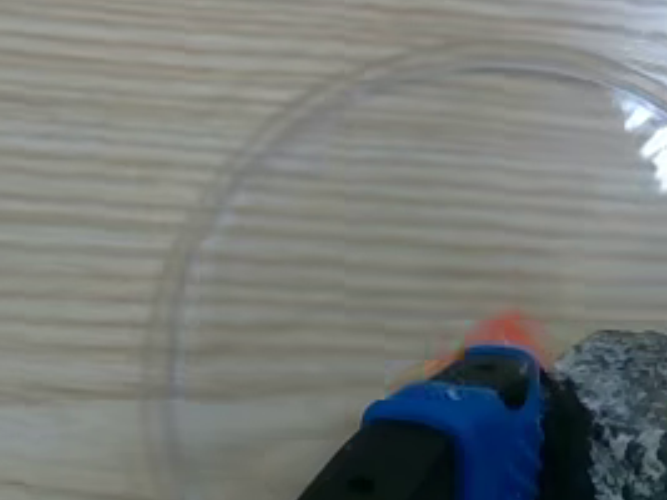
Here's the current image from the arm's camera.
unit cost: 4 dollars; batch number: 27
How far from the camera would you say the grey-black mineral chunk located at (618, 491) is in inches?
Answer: 4.9 in
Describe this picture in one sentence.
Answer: A close-up view shows a clear round dish or lid on a light, wood-grained surface, with a blue and black gripper part, a speckled grey and black lump and a blurry orange-red patch near the bottom right.
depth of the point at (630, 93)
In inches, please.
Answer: 5.6 in
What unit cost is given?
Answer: The unit cost is 4 dollars.
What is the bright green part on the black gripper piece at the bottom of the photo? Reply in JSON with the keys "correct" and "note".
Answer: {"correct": false, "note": "The part on the black gripper piece is blue, not green."}
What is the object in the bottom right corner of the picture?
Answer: A speckled grey and black lump
